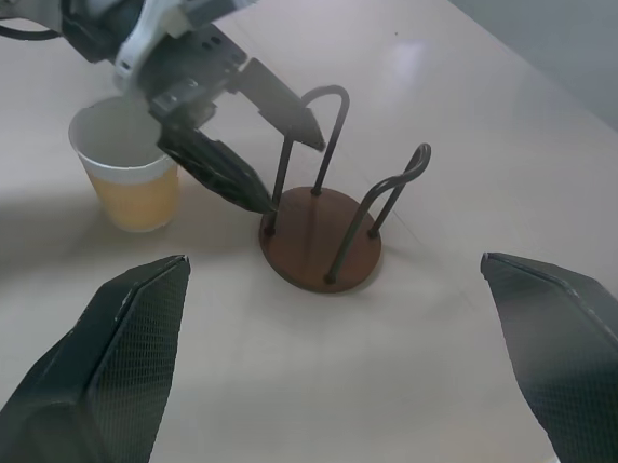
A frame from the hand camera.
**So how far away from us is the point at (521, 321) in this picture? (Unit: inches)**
3.5 inches or so.

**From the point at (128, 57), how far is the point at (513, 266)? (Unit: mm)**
About 196 millimeters apart.

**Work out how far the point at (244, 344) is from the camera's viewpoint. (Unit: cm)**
Close to 29.6 centimeters.

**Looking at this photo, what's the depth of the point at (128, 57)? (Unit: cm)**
20.5 centimeters, roughly.

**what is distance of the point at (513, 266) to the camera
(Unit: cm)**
Depth: 9.2 centimeters.

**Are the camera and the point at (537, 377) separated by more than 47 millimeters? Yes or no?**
Yes

